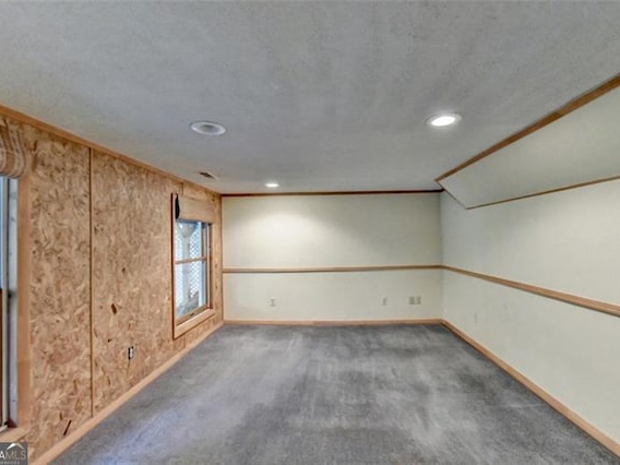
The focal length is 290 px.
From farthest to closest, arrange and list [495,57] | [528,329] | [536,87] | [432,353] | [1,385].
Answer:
[432,353], [528,329], [1,385], [536,87], [495,57]

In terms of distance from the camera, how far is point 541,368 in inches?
101

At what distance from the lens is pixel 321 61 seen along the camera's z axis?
46.8 inches

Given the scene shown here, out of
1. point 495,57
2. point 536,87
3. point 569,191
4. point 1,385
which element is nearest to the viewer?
point 495,57

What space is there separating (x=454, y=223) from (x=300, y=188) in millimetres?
2320

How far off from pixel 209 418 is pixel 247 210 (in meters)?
3.20

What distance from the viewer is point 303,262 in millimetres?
4839

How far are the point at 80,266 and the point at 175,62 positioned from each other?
1741 millimetres

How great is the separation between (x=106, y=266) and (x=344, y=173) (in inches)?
96.5

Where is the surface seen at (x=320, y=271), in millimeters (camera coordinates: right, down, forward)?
(168, 638, 4809)

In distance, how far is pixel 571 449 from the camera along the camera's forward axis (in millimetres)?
1919

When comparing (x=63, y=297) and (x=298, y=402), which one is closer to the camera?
(x=63, y=297)

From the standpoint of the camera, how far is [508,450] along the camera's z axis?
192cm

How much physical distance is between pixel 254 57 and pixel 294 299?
4083mm

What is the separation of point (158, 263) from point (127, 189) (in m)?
0.88

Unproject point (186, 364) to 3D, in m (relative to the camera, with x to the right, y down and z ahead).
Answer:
(-1.40, 1.48, 3.29)

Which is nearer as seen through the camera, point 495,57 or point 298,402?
point 495,57

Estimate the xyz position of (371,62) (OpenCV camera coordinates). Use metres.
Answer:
(0.25, -0.70, 1.20)

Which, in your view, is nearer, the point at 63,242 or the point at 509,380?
the point at 63,242

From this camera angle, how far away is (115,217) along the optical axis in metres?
2.49

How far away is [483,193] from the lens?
3207 mm

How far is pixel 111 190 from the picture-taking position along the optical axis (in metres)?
2.46

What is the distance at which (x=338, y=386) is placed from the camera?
2763mm
